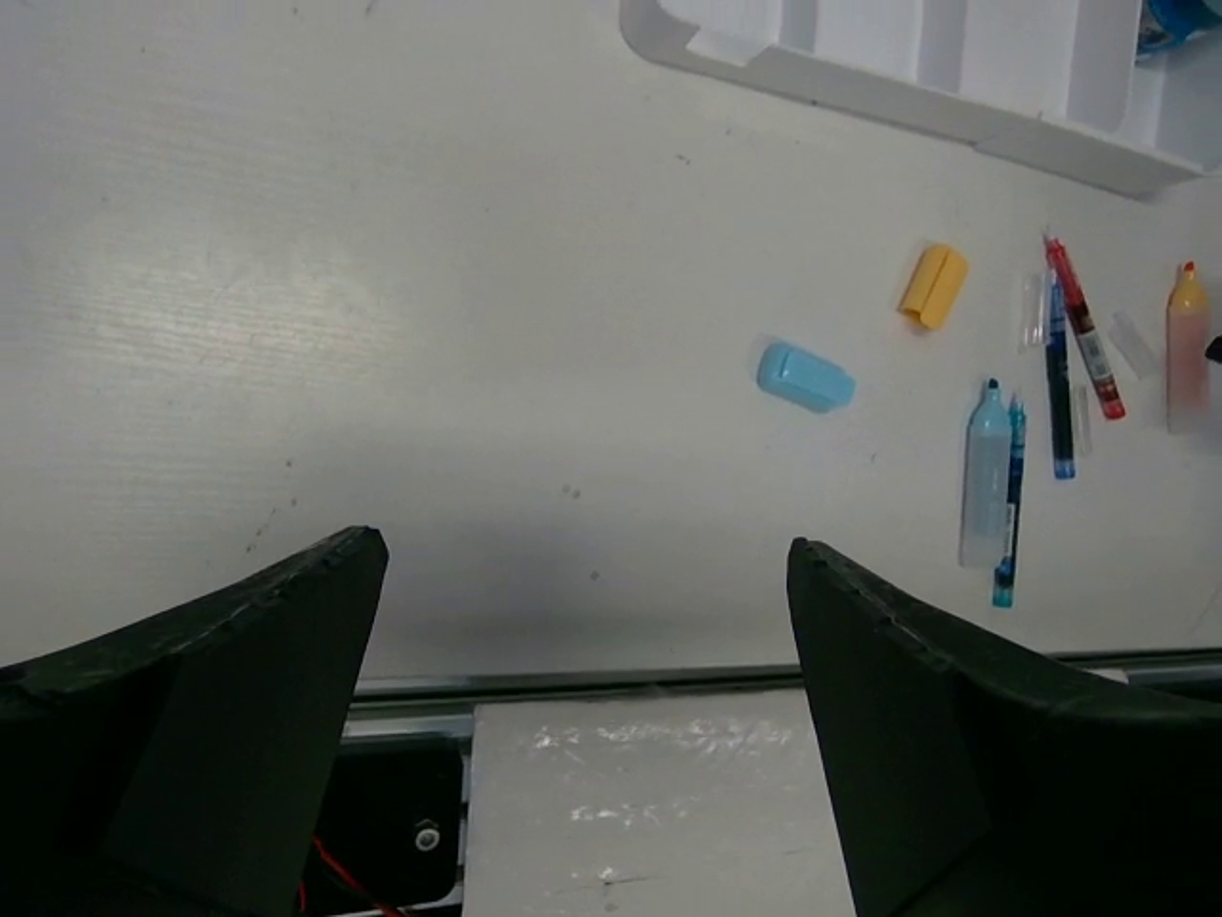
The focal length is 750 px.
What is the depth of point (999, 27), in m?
0.39
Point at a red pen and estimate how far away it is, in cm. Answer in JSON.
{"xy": [1058, 258], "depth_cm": 41.5}
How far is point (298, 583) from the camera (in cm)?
11.2
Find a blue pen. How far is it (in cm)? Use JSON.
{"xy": [1003, 581], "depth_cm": 42.4}
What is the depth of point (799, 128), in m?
0.36
